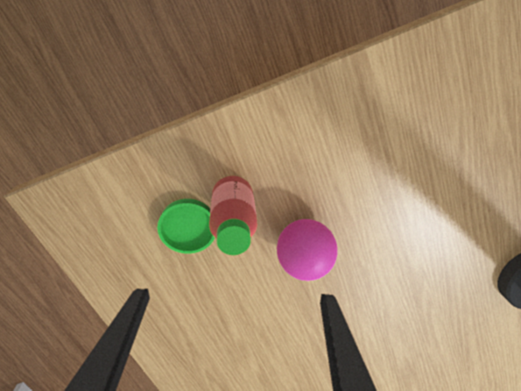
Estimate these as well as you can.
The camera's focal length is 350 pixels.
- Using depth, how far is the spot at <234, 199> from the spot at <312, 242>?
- ~9.3 cm
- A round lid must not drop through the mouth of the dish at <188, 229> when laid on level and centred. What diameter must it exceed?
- ~5.8 cm
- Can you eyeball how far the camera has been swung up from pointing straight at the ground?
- ~27°
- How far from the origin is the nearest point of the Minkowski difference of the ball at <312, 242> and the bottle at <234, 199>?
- ~4.0 cm
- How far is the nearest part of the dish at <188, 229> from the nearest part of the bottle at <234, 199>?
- ~0.6 cm
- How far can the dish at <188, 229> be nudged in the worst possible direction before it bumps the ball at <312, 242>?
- ~6.8 cm
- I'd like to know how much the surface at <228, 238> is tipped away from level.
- ~0°
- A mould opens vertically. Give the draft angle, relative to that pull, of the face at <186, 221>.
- ~90°
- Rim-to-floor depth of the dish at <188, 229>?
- ~1.0 cm
